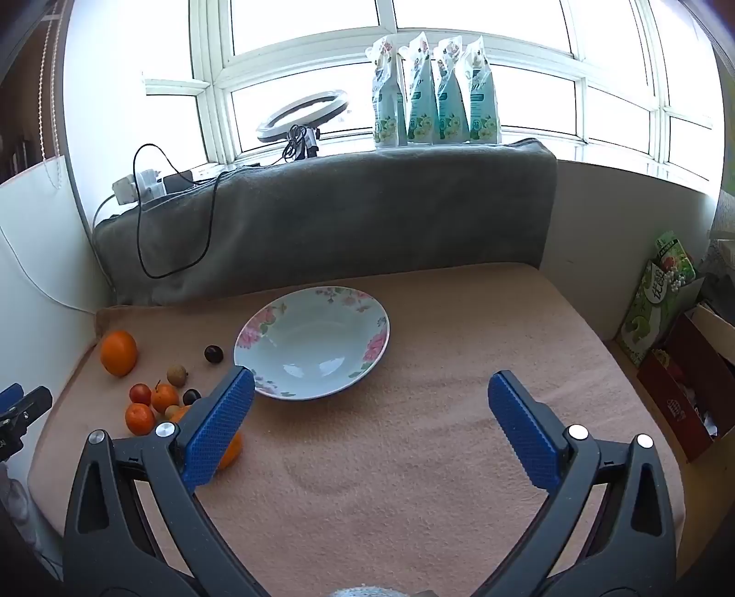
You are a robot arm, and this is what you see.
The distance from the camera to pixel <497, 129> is 43.2 cm.
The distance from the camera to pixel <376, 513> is 16.2 cm.
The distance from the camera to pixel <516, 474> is 16.7 cm.
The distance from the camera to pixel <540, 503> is 14.0 cm.
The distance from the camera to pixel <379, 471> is 19.3 cm.
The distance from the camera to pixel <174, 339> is 36.3 cm.
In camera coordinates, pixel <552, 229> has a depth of 37.9 cm.
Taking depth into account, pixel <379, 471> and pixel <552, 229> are 41.9 cm apart.
